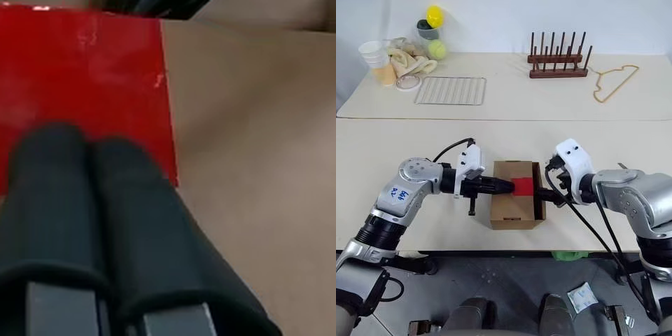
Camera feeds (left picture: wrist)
camera depth of the spot at pixel x=144, y=156:
0.098 meters
3D dist the red tape seen at x=44, y=97 to the spot at pixel x=306, y=27:
0.085 meters
sensor-to-red tape seen at x=44, y=97 distance:
0.121 meters
the spot at pixel x=17, y=16 observed depth:
0.133 meters
the spot at pixel x=199, y=189 depth from viewpoint:
0.115 meters
